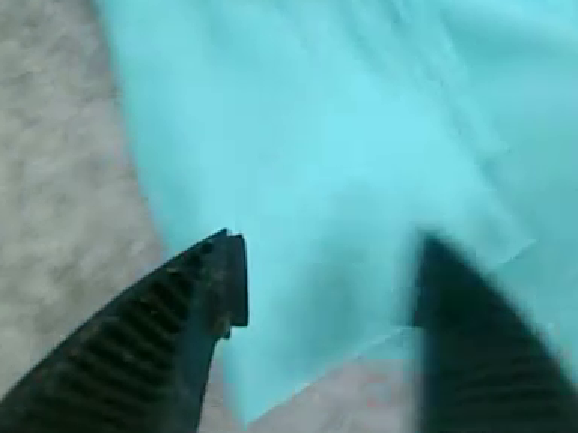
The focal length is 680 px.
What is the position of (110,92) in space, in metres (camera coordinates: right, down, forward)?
(-0.046, -0.032, 0.175)

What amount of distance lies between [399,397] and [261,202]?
0.307 feet

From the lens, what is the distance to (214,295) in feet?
0.395

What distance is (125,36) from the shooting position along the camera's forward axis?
154 millimetres

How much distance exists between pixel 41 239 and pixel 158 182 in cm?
4.4

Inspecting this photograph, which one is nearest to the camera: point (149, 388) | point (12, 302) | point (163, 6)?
point (149, 388)

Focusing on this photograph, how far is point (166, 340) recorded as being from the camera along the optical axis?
0.340ft

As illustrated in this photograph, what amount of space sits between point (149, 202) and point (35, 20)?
5.5 centimetres

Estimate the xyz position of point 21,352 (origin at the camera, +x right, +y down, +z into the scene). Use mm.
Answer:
(-80, 41, 210)

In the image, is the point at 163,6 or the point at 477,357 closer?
the point at 477,357

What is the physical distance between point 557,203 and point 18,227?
146 millimetres

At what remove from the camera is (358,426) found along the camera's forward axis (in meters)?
0.234

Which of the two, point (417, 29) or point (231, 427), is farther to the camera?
point (231, 427)

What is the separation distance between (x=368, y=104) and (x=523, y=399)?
0.091 metres

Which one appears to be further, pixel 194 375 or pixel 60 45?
pixel 60 45

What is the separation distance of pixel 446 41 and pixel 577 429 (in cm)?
9.8

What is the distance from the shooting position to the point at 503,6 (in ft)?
0.506

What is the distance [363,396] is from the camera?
228 mm

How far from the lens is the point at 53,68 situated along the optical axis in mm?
169

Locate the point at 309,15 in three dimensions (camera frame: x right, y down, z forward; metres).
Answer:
(0.005, -0.047, 0.155)

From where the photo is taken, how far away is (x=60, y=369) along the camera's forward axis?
0.096m

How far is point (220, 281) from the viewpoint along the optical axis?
122 mm

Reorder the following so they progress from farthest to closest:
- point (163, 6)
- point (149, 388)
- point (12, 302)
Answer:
point (12, 302) → point (163, 6) → point (149, 388)
